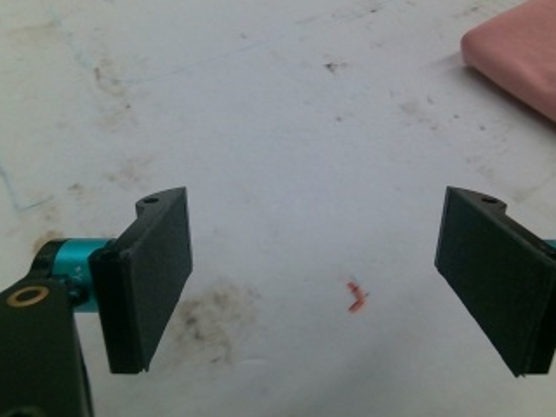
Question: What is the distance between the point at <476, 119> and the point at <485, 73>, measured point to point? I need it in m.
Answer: approx. 0.032 metres

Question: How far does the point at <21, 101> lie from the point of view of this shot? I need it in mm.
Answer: approx. 188 millimetres

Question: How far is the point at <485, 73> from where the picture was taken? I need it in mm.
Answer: approx. 210 millimetres

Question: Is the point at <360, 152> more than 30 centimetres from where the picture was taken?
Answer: nope

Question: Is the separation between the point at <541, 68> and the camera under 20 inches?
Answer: yep

